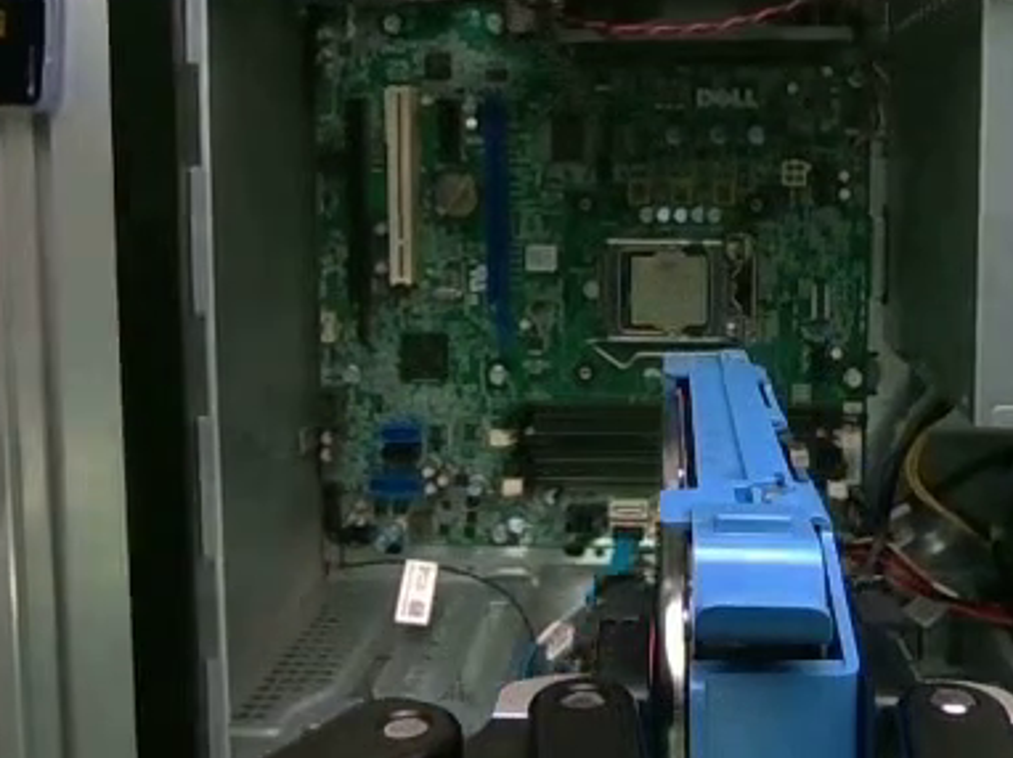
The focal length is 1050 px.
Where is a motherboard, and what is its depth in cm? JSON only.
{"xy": [558, 208], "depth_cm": 46.2}
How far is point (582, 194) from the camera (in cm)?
46.1
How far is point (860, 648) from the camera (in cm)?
13.1
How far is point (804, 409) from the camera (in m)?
0.462
